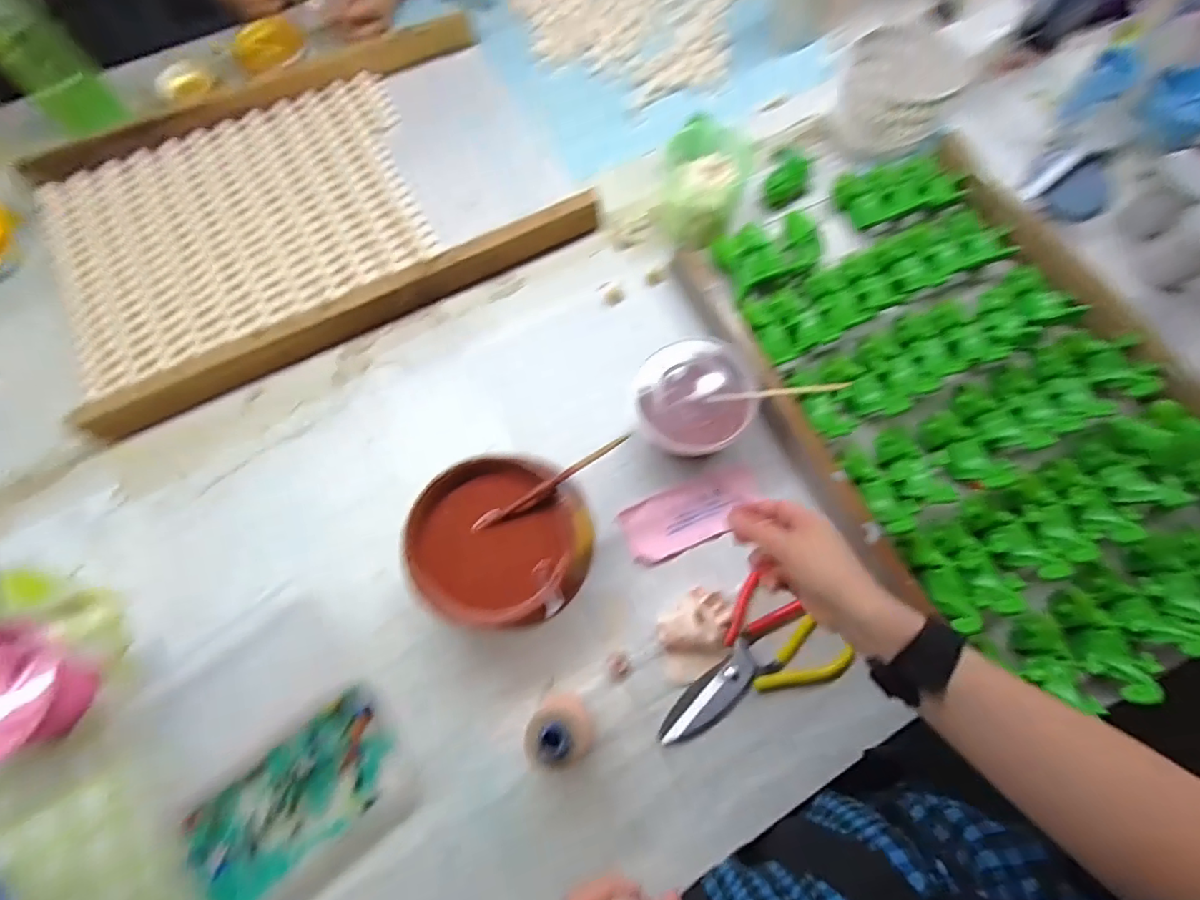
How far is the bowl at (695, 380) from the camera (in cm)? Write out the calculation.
Opposite edges: (633, 402), (758, 402)
Actual size: about 12.4 cm
Size in pixels = 758 - 633 = 125 px
Focal length: about 550 px
Depth = focal length * actual size / size in pixels = 550 * 12.4 / 125 = 54.6 cm
